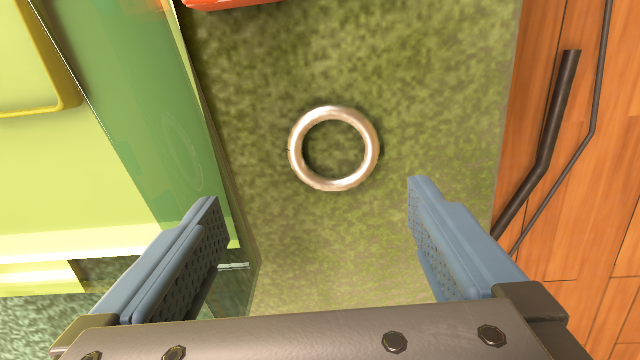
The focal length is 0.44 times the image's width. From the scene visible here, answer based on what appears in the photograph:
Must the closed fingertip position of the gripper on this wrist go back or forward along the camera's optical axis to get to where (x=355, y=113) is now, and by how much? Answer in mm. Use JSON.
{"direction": "forward", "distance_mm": 59}

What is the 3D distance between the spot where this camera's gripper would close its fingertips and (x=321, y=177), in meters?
0.086

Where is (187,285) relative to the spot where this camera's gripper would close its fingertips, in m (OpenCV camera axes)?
(-0.047, 0.025, -0.040)

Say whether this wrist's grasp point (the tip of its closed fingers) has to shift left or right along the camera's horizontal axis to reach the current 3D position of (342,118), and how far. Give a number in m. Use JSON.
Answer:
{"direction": "right", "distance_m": 0.019}

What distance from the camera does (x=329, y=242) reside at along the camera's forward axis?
0.272 m

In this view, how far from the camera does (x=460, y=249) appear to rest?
0.092 metres

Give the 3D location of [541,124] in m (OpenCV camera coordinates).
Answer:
(0.739, -0.185, 0.983)

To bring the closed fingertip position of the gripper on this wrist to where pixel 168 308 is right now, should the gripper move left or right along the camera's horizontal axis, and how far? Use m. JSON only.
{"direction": "left", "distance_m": 0.048}

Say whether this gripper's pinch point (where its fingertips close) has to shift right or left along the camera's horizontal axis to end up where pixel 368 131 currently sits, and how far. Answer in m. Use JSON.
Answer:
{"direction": "right", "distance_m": 0.039}

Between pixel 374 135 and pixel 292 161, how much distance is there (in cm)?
6.5

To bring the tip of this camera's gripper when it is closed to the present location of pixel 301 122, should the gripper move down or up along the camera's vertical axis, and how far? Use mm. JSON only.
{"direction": "up", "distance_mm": 57}

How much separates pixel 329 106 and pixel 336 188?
65mm

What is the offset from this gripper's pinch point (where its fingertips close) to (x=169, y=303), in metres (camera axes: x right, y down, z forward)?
(-0.049, 0.027, -0.052)

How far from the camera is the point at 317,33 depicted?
0.659ft

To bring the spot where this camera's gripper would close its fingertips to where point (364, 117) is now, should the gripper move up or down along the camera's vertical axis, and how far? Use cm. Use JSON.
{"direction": "up", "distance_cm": 6.1}

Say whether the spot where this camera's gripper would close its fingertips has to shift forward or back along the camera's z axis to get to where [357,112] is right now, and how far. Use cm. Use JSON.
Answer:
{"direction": "forward", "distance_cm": 5.9}

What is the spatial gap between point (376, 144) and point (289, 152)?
0.066 meters

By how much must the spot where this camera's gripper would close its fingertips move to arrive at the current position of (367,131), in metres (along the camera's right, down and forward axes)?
(0.038, -0.051, 0.063)

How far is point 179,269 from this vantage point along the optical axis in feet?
0.342

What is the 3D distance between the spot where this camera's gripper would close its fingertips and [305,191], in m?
0.099
